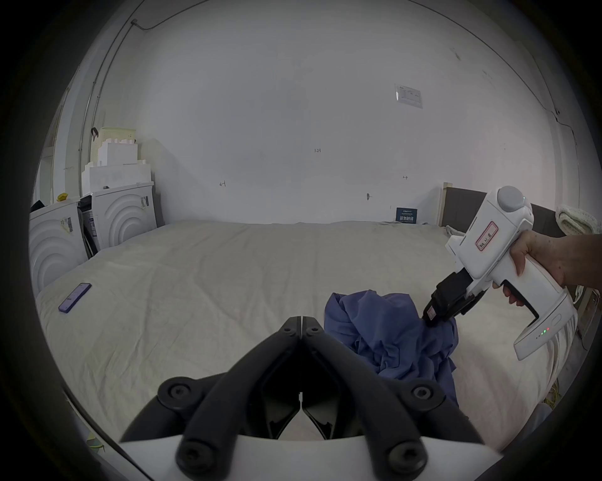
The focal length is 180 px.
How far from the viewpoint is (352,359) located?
0.215ft

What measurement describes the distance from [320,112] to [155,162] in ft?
4.418

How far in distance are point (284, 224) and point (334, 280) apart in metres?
0.680

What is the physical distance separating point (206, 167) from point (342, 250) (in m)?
1.085

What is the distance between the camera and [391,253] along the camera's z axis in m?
0.613

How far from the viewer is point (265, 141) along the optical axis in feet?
3.327

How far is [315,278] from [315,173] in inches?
31.88

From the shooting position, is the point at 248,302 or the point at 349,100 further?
the point at 349,100

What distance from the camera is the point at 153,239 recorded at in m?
0.715

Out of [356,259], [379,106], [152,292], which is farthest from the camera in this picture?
[379,106]

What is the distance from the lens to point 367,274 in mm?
479

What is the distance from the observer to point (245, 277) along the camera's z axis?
1.499ft

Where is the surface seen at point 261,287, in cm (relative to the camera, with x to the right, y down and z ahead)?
(-9.8, 11.4, 41.8)

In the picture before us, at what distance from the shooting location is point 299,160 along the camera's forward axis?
3.440 ft

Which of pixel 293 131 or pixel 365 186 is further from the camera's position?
pixel 365 186

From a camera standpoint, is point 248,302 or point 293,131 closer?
point 248,302

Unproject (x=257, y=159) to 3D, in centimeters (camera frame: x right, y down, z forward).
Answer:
(-28.8, -53.3, 105.4)

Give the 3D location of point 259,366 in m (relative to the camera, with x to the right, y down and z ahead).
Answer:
(-0.018, 0.052, 0.061)

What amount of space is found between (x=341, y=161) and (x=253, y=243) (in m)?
0.756

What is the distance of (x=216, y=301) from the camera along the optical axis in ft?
1.166

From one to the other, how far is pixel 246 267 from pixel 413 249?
25.47 inches

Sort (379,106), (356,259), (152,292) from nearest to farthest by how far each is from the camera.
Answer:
(152,292) < (356,259) < (379,106)

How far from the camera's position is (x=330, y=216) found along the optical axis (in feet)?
3.780
